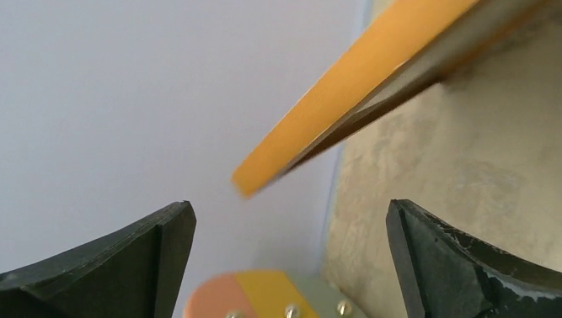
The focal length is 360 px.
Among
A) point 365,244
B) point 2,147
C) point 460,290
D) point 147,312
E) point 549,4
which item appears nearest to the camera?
point 460,290

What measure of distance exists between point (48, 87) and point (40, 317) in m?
0.445

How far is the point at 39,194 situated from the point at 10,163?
0.046 m

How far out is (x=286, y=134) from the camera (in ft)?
0.663

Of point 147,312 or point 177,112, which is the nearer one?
point 147,312

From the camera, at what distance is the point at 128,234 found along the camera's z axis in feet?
0.362

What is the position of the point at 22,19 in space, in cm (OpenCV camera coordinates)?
(-28.6, -15.5, 41.9)

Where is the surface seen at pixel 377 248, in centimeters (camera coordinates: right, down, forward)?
(13.5, 12.6, 50.0)

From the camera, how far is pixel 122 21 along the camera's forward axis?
17.96 inches

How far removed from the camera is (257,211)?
58.0 cm

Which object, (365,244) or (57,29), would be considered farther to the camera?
(365,244)

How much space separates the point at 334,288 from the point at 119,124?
36.6 centimetres

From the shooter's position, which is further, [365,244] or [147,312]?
[365,244]

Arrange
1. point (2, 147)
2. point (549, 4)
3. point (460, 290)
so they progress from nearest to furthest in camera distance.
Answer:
point (460, 290) < point (549, 4) < point (2, 147)

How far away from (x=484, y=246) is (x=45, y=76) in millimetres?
487

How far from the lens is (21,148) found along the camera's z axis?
0.438 meters

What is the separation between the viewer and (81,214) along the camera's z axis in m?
0.470

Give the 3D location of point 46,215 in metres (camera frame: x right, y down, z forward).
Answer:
(-0.280, 0.068, 0.457)

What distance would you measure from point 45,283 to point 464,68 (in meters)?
0.467

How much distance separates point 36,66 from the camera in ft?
1.413

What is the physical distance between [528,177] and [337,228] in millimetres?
300

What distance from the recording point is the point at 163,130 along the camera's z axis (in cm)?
49.6

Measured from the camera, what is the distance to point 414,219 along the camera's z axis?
4.82 inches
